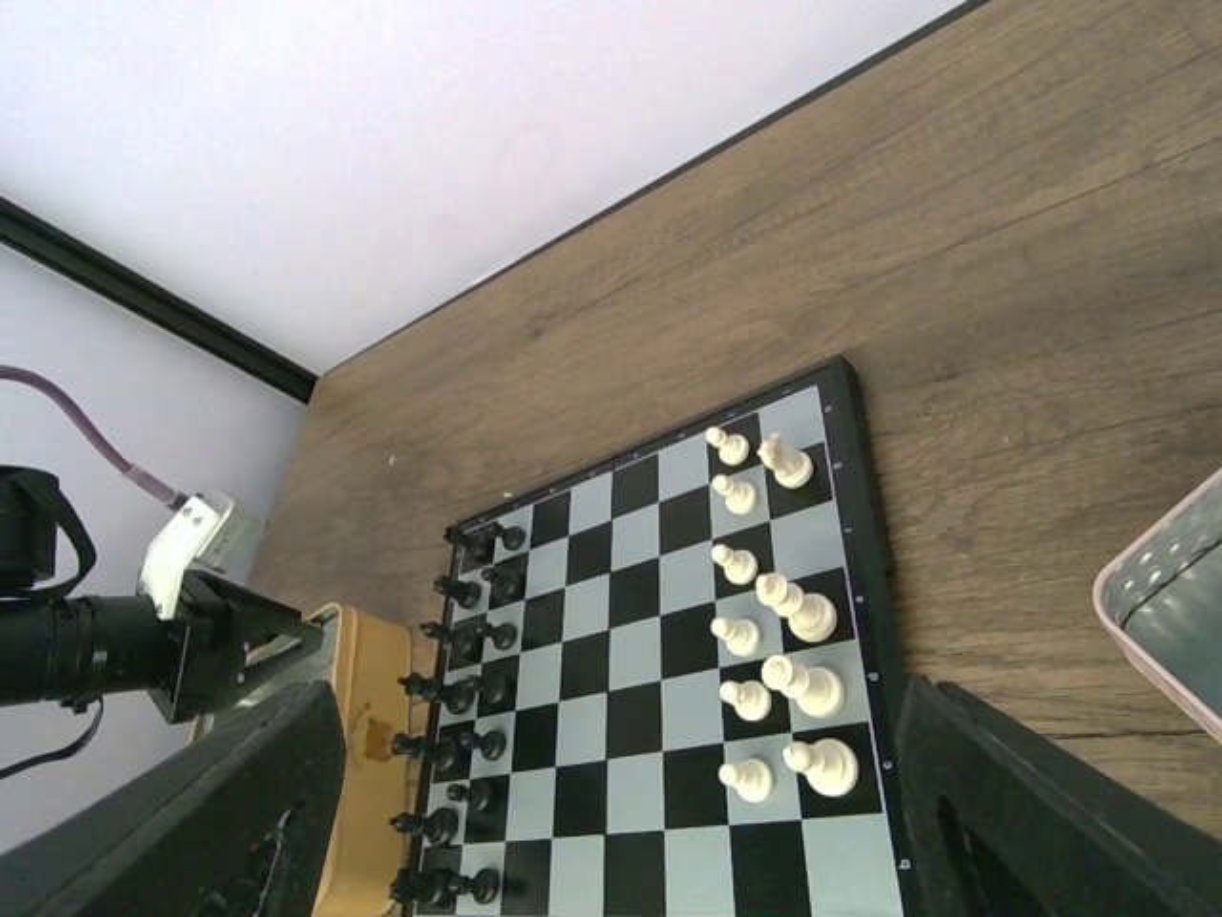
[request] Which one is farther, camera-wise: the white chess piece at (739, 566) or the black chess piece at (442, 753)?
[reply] the black chess piece
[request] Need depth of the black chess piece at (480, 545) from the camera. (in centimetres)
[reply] around 47.5 centimeters
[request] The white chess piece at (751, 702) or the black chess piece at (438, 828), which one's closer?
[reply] the white chess piece
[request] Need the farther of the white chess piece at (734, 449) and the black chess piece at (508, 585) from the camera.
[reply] the black chess piece
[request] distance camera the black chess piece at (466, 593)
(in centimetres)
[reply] around 45.5 centimeters
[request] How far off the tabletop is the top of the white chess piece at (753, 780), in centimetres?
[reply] around 4.1 centimeters
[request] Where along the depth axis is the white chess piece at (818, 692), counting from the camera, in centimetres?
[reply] around 28.3 centimeters
